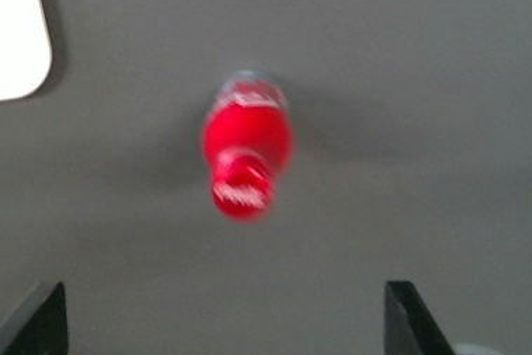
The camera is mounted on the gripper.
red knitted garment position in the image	Not in frame.
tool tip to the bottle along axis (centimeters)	12
